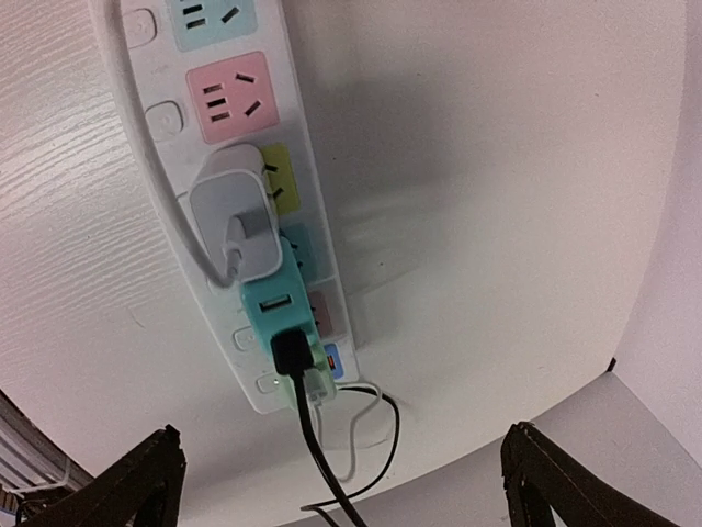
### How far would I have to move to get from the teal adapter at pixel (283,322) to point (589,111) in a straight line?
28.1 centimeters

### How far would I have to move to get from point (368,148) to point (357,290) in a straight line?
9.6 centimeters

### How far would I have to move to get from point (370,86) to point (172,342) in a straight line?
19.8 centimeters

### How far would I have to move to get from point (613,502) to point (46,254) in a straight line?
26.0 centimeters

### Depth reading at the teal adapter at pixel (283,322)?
15.1 centimeters

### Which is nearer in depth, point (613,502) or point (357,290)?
point (613,502)

